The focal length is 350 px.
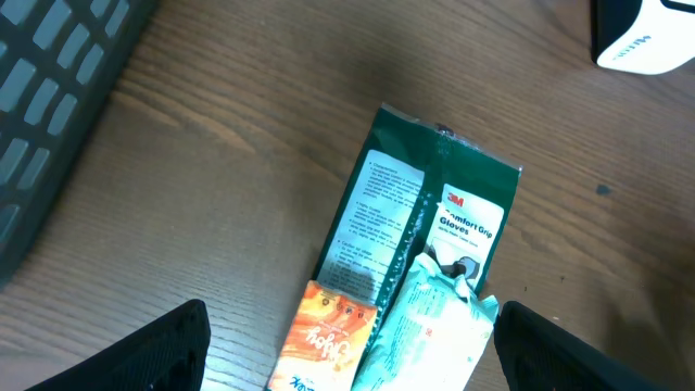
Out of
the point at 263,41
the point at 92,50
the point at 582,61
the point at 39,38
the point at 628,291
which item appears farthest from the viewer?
the point at 582,61

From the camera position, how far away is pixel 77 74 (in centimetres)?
20.7

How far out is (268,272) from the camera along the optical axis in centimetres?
27.1

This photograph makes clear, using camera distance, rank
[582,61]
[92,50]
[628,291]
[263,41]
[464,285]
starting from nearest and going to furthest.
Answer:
[92,50], [464,285], [263,41], [628,291], [582,61]

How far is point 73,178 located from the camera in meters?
0.26

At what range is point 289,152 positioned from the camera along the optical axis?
0.29m

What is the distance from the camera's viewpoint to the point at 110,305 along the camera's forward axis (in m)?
0.25

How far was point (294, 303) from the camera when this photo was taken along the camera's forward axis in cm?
27.1

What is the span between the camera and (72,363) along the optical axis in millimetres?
241

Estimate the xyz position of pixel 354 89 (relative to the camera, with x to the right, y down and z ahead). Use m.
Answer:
(0.004, -0.092, 0.303)

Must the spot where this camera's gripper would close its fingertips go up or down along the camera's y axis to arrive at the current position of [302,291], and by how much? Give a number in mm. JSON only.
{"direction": "down", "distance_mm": 40}

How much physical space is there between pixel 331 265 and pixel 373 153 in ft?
0.32

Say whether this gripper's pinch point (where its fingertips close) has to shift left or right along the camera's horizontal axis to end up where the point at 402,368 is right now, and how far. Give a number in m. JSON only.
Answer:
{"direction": "right", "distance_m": 0.037}

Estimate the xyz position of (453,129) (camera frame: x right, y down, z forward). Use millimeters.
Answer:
(92, -59, 314)

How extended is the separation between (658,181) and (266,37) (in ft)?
1.31

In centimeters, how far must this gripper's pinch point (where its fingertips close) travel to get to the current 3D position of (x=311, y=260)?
18.5

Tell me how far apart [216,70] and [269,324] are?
205 mm

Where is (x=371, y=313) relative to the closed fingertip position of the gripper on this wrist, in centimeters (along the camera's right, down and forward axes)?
(1.6, 4.5, 14.2)

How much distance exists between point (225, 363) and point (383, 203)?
168 millimetres

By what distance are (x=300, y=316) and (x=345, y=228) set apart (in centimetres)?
7.5

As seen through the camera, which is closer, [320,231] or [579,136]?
[320,231]

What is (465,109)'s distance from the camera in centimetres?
31.9

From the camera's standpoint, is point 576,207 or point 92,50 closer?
point 92,50

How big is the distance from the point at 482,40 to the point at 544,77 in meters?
0.07

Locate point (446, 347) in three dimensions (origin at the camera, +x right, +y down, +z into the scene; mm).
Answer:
(68, 107, 249)

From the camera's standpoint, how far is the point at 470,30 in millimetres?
333

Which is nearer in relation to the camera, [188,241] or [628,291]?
[188,241]
